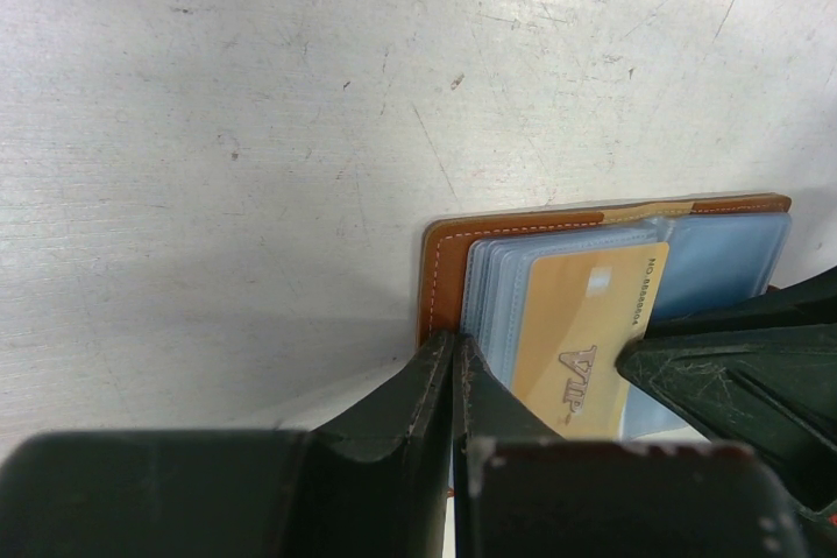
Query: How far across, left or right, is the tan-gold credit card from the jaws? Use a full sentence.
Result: With respect to the gripper tips, the lateral displacement of the tan-gold credit card is 1.7 inches right.
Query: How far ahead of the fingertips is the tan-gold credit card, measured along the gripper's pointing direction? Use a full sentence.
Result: The fingertips would come level with the tan-gold credit card after a forward move of 0.7 inches.
